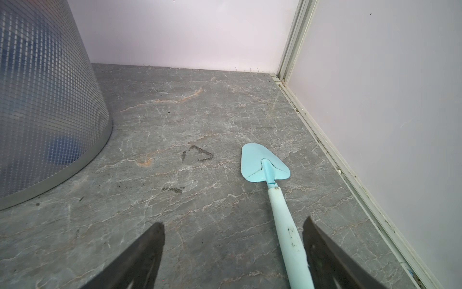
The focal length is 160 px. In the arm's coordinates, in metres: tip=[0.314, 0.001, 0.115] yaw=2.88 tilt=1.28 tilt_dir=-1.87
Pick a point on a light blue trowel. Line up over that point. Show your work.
Light blue trowel: pixel (265, 167)
Where the gripper would land: (220, 270)
Error right in the picture ≈ 0.057 m
Error up in the picture ≈ 0.105 m
Picture right, in the arm's axes = (cos(yaw), sin(yaw)) = (cos(2.88), sin(2.88)) = (-0.966, 0.259)
Picture up, in the arm's axes = (-sin(yaw), cos(yaw)) = (-0.259, -0.966)
Move = error right × picture right + error up × picture up = 0.057 × (-0.966, 0.259) + 0.105 × (-0.259, -0.966) = (-0.082, -0.087) m
Goal = tip + move = (0.314, 0.001) + (-0.082, -0.087) = (0.232, -0.086) m
Length of the move = √((-0.082)² + (-0.087)²) = 0.120 m
Lined up before the move (within 0.02 m)? 0.120 ≥ 0.02, so no
